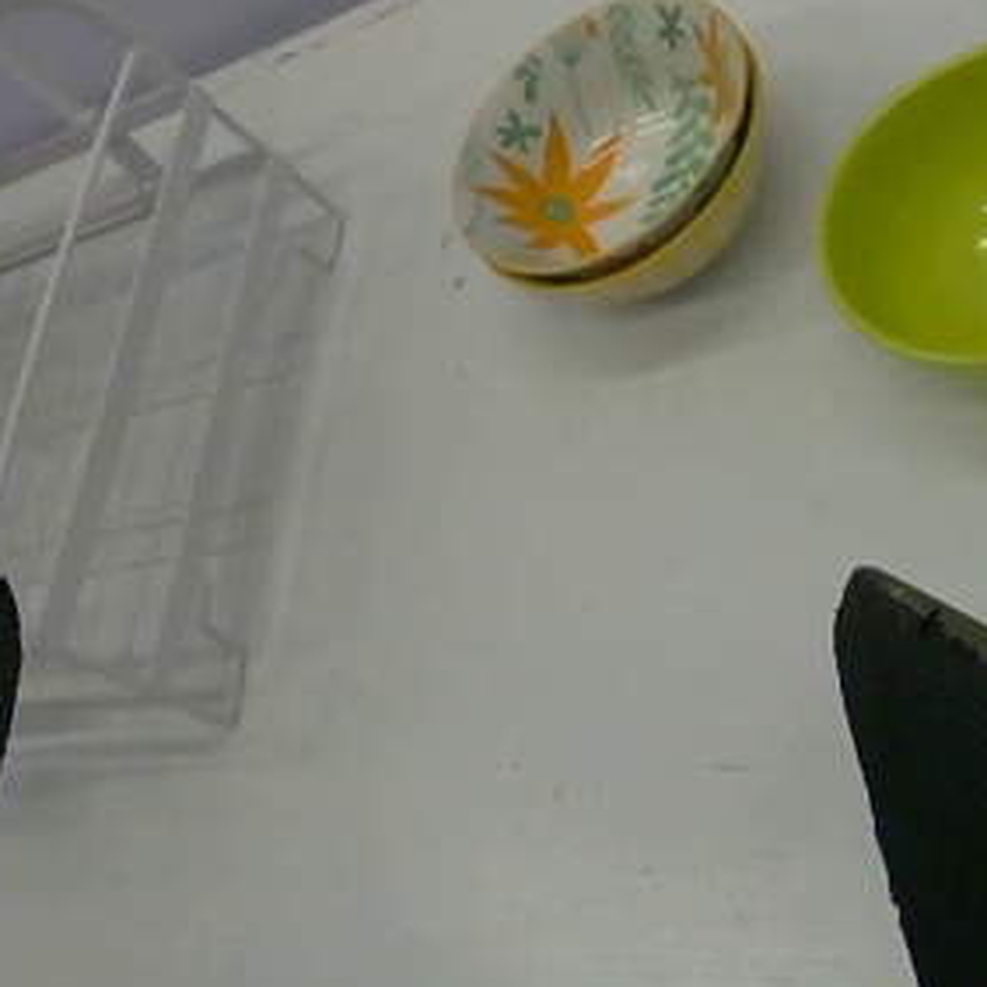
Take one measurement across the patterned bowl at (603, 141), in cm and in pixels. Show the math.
True span ≈ 12.0 cm
Edges: (484, 260), (727, 18)
Apparent span = √((727 - 484)² + (260 - 18)²) = 343 px
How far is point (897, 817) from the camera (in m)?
0.131
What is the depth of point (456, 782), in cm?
47.9
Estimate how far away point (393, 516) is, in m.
0.554
